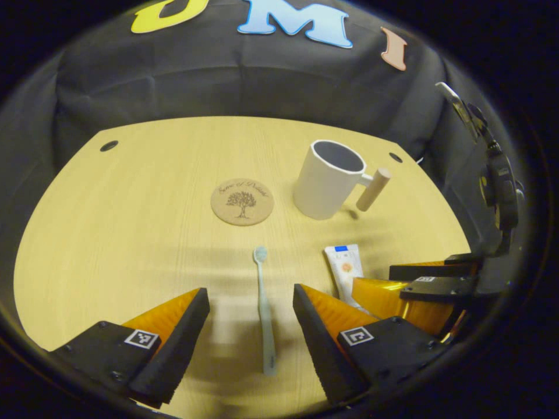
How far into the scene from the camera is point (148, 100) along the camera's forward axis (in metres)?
0.308

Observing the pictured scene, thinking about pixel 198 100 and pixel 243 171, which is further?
pixel 198 100

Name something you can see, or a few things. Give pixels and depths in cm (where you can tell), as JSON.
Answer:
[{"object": "cup", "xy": [328, 179], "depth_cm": 21.3}, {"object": "dark mount", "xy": [498, 186]}, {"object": "round cork coaster", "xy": [242, 201], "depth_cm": 25.7}, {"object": "toothpaste", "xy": [346, 269], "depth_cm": 21.0}, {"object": "wooden desktop", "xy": [126, 233], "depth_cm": 18.3}, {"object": "pale toothbrush", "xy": [264, 308], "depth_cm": 16.9}]

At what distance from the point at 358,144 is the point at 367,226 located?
33.9 centimetres

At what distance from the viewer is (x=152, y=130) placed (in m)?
0.346

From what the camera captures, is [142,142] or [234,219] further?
[142,142]

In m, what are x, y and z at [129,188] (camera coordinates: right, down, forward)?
(-0.245, -0.042, 0.229)

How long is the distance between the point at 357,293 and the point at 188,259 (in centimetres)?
19.0

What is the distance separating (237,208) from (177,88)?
0.393 meters

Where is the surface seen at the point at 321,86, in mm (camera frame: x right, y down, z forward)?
(128, -360, 371)

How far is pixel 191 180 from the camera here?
26.7 centimetres

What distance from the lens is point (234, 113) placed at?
41.7cm

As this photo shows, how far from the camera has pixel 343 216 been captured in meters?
0.285

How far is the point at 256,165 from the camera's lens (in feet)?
1.049

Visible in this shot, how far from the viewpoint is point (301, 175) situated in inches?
9.78

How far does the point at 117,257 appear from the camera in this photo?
6.28 inches

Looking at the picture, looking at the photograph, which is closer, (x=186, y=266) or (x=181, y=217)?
(x=186, y=266)

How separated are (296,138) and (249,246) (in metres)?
0.324
